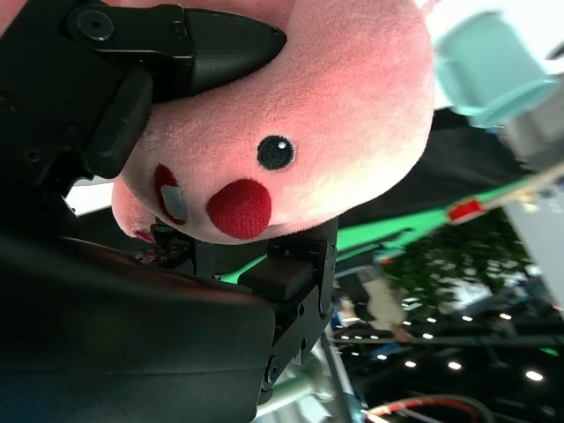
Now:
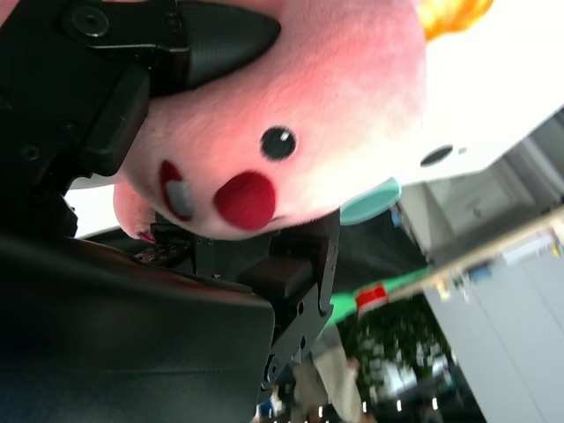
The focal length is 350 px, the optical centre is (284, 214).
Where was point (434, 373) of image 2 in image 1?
[506, 288]
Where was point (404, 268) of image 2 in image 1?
[502, 179]
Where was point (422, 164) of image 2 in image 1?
[550, 58]
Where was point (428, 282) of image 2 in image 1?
[509, 197]
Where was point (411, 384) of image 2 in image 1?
[482, 297]
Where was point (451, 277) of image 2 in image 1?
[536, 189]
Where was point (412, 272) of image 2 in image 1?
[510, 183]
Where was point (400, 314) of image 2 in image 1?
[472, 230]
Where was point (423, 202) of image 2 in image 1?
hidden
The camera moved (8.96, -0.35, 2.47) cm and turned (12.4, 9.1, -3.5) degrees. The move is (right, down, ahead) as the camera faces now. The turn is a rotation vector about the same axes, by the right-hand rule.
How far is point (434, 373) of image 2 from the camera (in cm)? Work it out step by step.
In image 1: (506, 288)
Lens distortion: small
Without the rotation = (506, 288) rotated by (-12.4, -9.1, 3.5) degrees = (440, 374)
Parallax in x = 440 - 434 = 6 px, too small to triangulate
Estimated depth ≈ 339.9 cm
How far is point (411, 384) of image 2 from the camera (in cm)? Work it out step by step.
In image 1: (482, 297)
Lens distortion: small
Without the rotation = (482, 297) rotated by (-12.4, -9.1, 3.5) degrees = (419, 384)
Parallax in x = 419 - 411 = 8 px, too small to triangulate
Estimated depth ≈ 349.8 cm
